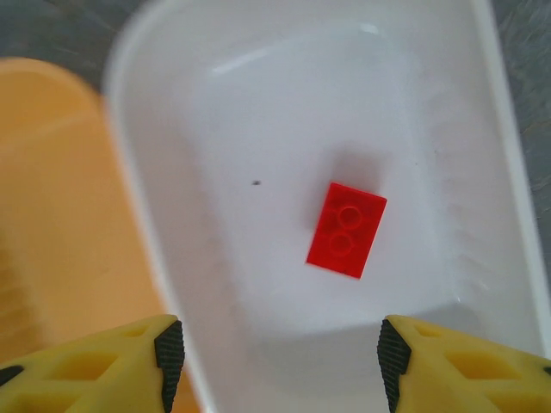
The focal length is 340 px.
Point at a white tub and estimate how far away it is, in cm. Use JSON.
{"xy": [258, 103], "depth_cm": 20.1}
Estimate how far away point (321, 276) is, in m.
0.213
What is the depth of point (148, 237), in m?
0.156
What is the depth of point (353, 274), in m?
0.188
